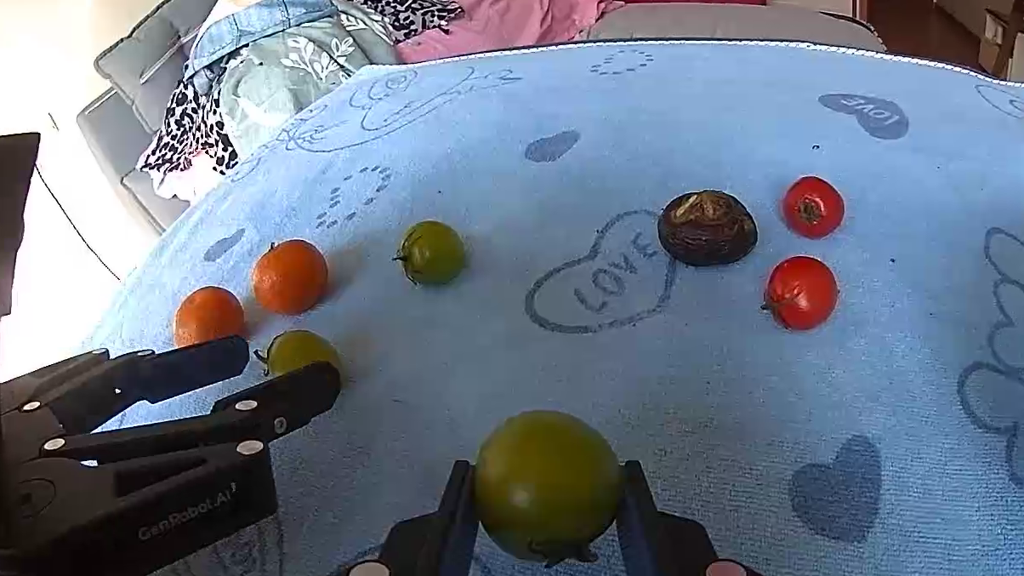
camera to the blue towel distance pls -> about 28.3 cm
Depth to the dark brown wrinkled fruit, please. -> about 19.8 cm
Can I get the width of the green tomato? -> about 3.0 cm
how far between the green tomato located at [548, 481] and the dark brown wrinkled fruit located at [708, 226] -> about 13.8 cm
